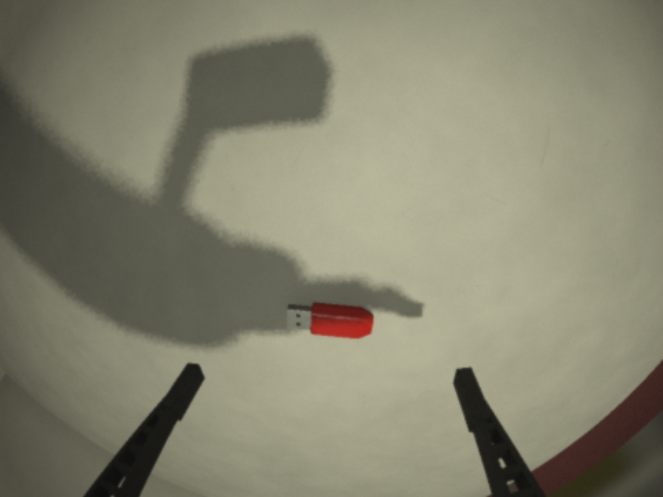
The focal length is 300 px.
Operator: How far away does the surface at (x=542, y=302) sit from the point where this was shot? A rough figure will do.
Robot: 14 centimeters
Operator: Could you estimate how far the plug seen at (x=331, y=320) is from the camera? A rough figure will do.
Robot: 14 centimeters
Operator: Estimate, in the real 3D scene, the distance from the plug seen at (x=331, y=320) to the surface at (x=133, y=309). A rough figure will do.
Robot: 13 centimeters
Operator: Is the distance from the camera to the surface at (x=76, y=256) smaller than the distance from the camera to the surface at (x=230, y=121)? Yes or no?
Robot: No
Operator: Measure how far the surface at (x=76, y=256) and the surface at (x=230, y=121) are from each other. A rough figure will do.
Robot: 14 centimeters
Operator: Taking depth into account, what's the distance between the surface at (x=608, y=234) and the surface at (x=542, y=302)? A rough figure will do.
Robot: 6 centimeters
